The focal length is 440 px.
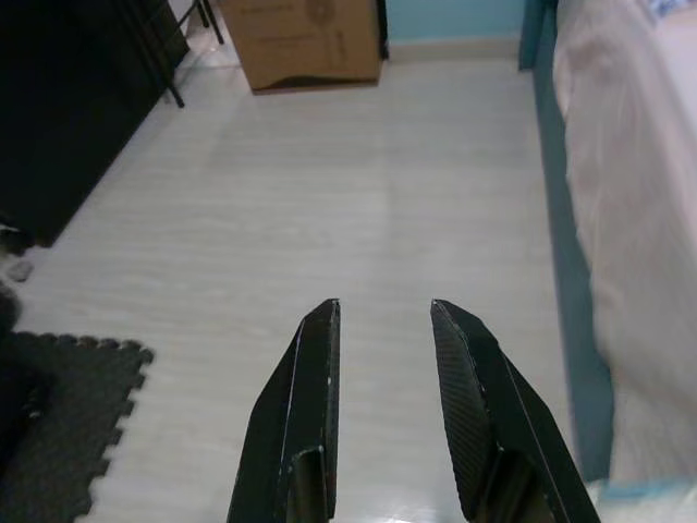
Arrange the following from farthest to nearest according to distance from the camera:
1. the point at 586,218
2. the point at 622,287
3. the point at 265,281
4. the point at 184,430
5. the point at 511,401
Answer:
the point at 265,281 > the point at 184,430 > the point at 586,218 > the point at 622,287 > the point at 511,401

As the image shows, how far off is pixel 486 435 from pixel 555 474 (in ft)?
0.036

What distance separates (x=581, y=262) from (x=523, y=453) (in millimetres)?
754

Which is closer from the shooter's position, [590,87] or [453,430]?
[453,430]

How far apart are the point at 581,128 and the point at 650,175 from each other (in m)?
0.279

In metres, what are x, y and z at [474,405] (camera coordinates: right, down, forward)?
(0.022, 0.025, 0.077)

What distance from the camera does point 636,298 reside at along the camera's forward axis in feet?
1.656

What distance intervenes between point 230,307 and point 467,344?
913 mm

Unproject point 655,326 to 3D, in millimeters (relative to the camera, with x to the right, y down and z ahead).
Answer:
(316, 70, 460)

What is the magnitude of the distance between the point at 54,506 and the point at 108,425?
142 mm

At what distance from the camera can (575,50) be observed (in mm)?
815

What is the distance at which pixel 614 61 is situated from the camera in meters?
0.645

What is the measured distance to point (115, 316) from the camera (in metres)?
0.985

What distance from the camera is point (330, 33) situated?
122.1 centimetres

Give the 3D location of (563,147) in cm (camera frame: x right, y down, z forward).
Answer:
(42.0, -21.6, 87.1)

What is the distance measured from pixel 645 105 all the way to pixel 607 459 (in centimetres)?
45.7

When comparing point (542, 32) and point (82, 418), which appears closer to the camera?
point (82, 418)

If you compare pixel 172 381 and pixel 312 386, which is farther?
pixel 172 381

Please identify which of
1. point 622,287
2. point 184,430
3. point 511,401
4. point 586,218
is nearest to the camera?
point 511,401

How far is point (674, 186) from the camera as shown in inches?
18.01

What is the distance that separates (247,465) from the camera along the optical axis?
0.212ft

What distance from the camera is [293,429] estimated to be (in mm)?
68

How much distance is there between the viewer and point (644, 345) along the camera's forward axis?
477 millimetres
